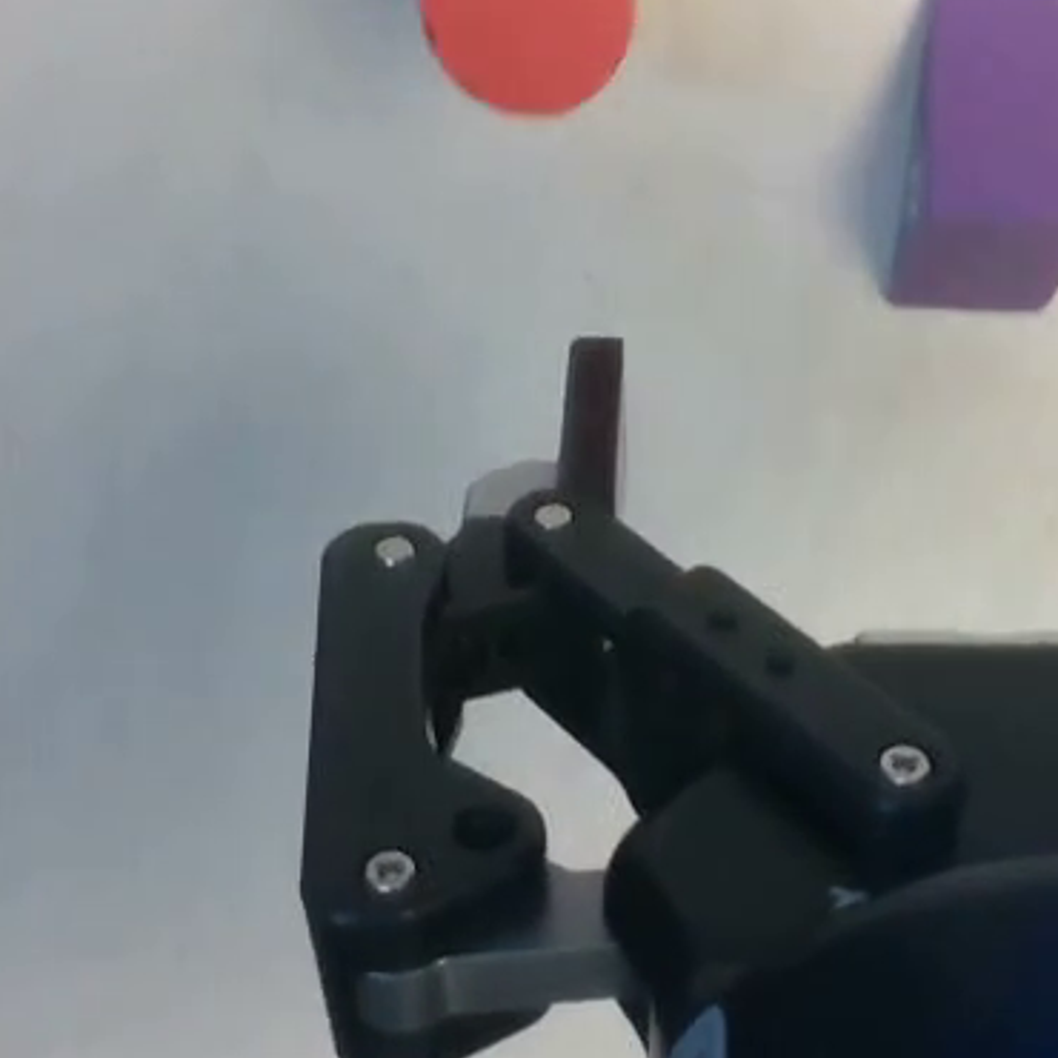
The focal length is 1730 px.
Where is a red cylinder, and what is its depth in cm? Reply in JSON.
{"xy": [533, 4], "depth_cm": 23.1}
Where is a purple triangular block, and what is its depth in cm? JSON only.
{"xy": [996, 144], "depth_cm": 28.0}
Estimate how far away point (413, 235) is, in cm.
31.4
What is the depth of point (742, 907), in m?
0.133
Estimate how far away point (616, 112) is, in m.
0.301
